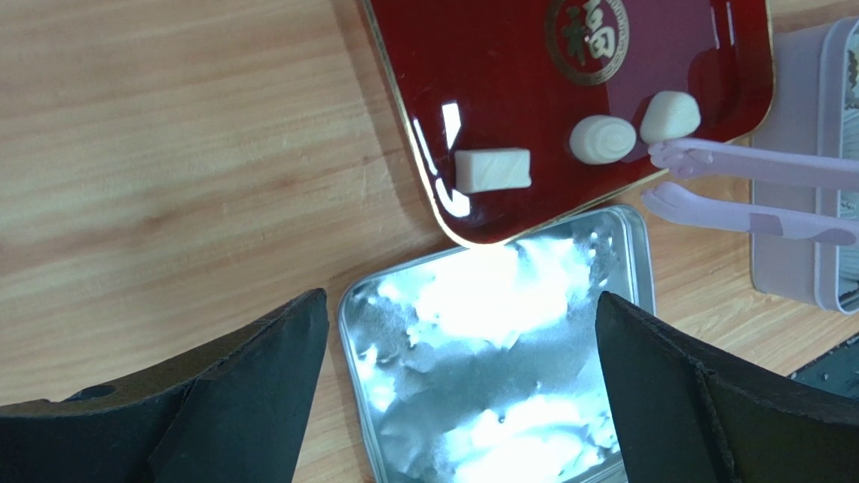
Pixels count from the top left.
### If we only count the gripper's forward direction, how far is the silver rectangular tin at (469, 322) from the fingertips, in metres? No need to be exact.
That'd be 0.06 m.

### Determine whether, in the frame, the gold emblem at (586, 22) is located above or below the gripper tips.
The gold emblem at (586, 22) appears above the gripper tips in the frame.

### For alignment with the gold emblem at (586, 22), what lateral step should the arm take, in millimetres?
It's 65 mm right.

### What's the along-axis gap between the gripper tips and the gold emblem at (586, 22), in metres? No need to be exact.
0.18 m more.

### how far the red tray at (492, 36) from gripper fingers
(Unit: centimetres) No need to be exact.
The fingertips are 15 cm from the red tray at (492, 36).

